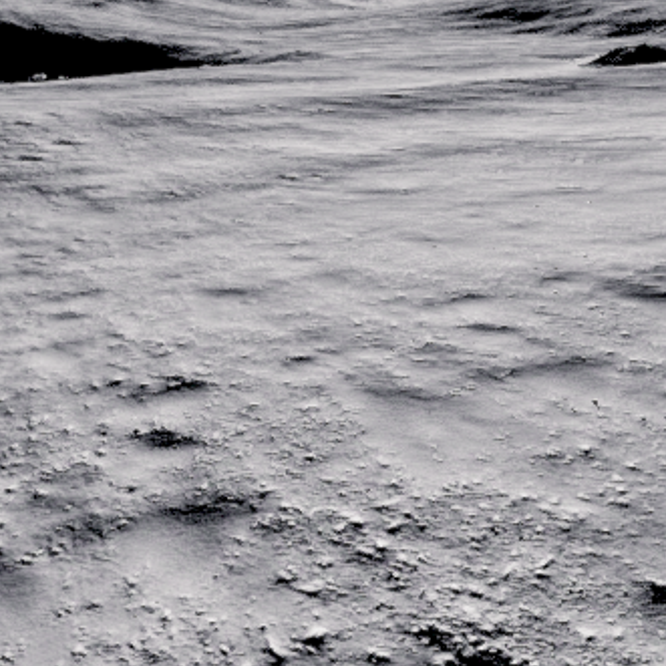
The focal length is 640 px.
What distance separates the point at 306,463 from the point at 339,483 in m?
0.39

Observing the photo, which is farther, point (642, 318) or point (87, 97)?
point (87, 97)

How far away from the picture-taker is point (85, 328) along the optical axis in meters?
8.68

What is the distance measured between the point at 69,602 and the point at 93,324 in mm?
5224

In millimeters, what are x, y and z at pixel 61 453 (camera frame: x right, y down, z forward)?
(-2580, 1138, 5857)

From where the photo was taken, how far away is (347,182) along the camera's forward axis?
17.9 meters

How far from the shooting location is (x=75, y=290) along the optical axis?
10246mm

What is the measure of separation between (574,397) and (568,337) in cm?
142

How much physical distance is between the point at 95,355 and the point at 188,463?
2.93 m

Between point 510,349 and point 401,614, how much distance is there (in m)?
4.00

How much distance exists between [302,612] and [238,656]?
19.3 inches

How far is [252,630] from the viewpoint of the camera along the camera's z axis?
4.05m

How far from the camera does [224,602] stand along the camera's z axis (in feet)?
13.9

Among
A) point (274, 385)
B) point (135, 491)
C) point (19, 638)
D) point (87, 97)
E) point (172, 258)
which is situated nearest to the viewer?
point (19, 638)

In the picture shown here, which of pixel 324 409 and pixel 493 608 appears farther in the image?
pixel 324 409

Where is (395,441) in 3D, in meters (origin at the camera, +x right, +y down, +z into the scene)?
(0.50, 0.93, 5.91)

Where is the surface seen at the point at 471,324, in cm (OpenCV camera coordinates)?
(162, -13, 822)

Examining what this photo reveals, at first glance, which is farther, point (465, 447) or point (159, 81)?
point (159, 81)

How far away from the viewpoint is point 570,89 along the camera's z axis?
3841 centimetres

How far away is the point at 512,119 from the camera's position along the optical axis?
29881 millimetres

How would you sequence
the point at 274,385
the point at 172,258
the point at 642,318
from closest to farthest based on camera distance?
1. the point at 274,385
2. the point at 642,318
3. the point at 172,258

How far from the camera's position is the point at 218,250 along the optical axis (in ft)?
39.7

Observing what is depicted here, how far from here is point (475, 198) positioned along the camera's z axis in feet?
49.2
